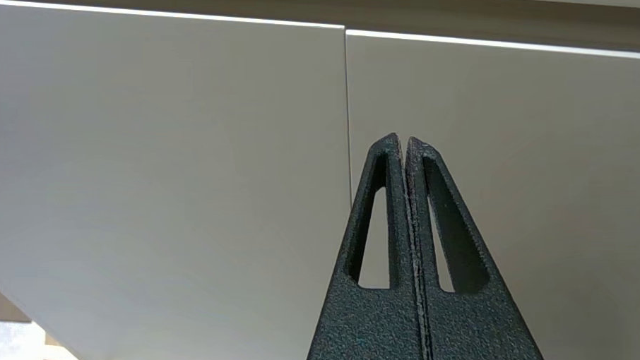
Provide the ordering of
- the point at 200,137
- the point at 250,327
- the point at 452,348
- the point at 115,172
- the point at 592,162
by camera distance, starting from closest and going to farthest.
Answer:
the point at 452,348, the point at 592,162, the point at 200,137, the point at 115,172, the point at 250,327

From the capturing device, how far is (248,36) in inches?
11.23

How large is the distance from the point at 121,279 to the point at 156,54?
0.34m

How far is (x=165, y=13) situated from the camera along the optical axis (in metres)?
0.29

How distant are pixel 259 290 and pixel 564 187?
0.33 meters

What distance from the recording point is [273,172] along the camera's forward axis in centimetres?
36.7

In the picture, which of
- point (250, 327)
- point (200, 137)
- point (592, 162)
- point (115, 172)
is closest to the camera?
point (592, 162)

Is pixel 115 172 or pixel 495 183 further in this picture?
pixel 115 172

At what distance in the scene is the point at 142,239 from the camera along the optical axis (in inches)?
19.00

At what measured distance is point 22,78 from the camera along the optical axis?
0.35 meters

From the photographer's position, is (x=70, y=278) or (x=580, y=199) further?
(x=70, y=278)

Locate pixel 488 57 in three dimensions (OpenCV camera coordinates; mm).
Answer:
(99, -72, 258)

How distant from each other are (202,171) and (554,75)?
0.891 ft

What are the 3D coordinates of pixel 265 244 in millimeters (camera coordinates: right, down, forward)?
(-50, 60, 442)

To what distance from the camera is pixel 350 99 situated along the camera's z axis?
301 millimetres

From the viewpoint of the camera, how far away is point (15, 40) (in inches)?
12.98

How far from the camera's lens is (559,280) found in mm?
388

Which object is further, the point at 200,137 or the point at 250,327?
the point at 250,327

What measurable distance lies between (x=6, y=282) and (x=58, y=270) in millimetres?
112

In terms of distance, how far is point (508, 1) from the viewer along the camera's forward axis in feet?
0.79

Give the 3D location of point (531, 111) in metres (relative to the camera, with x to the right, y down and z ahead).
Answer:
(0.133, -0.043, 0.275)

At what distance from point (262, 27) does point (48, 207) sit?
326 mm

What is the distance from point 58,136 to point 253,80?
0.19m
